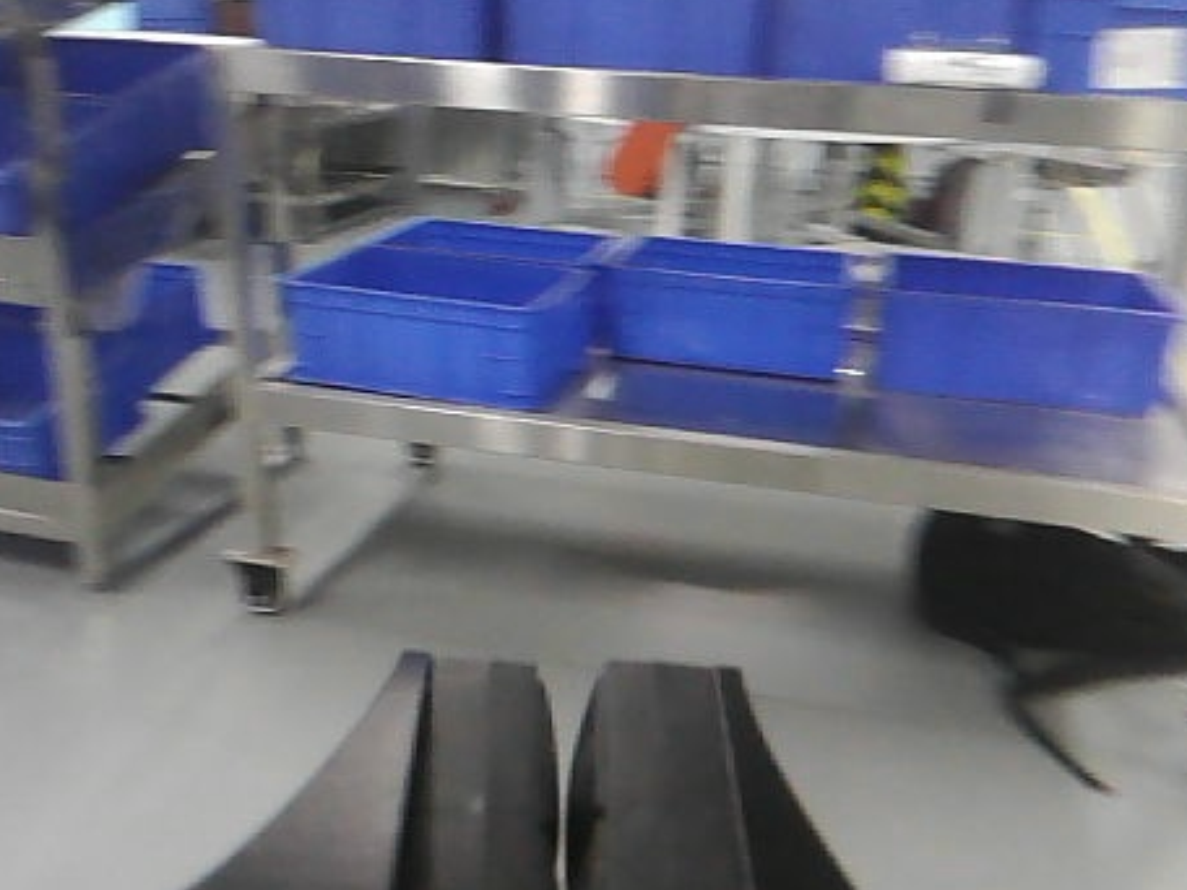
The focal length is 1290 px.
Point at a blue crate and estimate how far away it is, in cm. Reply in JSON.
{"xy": [389, 321], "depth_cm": 190.6}
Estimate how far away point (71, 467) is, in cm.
205.6
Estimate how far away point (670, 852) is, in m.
0.09
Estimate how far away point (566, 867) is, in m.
0.09
